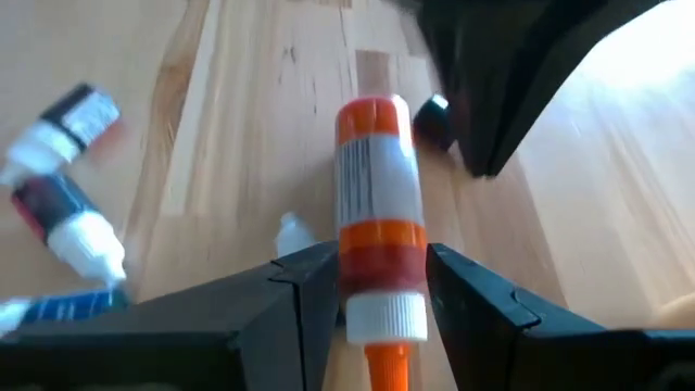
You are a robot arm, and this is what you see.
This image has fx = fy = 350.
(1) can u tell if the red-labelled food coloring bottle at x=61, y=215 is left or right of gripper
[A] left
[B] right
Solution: A
